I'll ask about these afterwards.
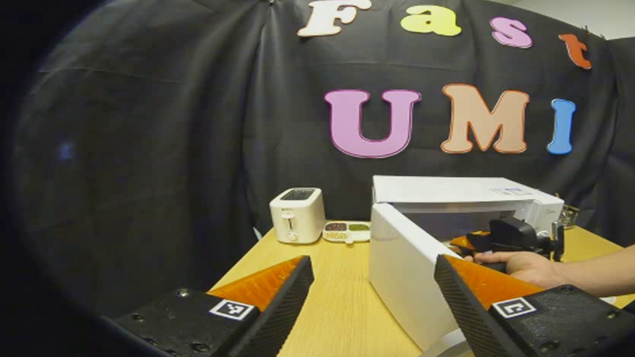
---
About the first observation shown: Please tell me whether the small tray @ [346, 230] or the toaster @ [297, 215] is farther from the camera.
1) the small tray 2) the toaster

1) the small tray

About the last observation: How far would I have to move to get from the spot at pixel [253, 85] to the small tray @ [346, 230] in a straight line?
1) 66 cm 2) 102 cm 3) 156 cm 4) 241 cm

1) 66 cm

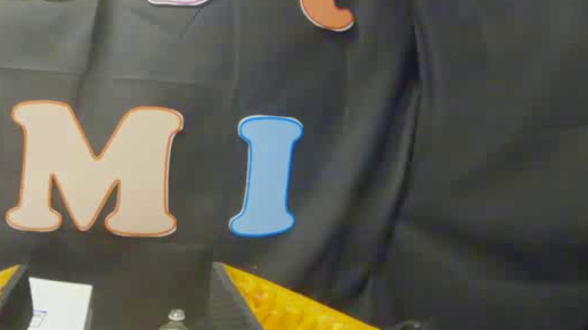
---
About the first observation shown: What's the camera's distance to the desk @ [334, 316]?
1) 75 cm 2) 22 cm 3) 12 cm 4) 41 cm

4) 41 cm

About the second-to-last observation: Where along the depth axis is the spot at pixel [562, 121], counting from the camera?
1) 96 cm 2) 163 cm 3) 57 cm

3) 57 cm

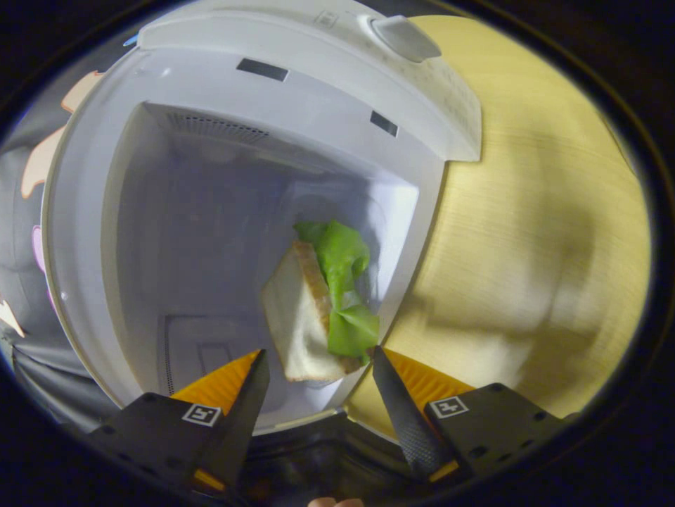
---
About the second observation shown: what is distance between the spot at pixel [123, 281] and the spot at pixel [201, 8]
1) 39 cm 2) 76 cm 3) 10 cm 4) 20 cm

2) 76 cm

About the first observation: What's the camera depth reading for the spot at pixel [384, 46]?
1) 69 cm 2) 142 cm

1) 69 cm

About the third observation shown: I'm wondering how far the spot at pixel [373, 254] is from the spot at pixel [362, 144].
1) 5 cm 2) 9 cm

2) 9 cm

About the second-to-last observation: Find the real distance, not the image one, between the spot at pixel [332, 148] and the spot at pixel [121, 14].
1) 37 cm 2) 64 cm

2) 64 cm

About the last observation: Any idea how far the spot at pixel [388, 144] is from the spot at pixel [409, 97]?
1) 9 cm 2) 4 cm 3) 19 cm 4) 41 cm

2) 4 cm

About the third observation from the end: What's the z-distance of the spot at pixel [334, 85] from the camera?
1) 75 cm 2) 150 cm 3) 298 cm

1) 75 cm

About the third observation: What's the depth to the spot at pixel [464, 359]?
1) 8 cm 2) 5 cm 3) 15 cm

3) 15 cm

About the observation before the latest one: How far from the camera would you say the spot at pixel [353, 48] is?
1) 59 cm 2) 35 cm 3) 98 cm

3) 98 cm

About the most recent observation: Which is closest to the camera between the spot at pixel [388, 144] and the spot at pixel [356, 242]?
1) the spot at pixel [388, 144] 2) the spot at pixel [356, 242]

1) the spot at pixel [388, 144]

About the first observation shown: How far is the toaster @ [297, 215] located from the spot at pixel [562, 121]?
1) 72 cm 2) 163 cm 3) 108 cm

3) 108 cm

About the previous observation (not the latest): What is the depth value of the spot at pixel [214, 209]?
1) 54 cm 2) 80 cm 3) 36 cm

2) 80 cm

